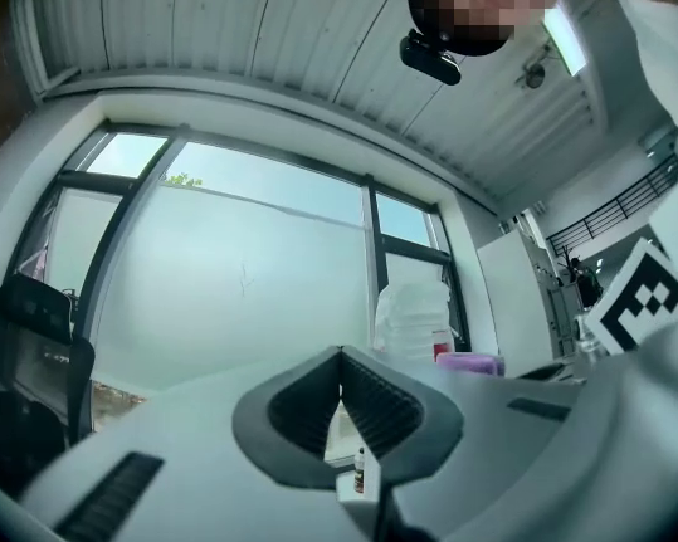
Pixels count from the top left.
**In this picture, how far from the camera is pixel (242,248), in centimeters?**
104.2 cm.

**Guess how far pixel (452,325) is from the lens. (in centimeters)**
151.5 cm.

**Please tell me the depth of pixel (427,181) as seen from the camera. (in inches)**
65.4 in.

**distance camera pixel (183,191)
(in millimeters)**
975 mm.

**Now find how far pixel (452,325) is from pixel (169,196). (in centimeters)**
238.6 cm.

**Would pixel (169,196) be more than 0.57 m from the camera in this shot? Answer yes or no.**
Yes.

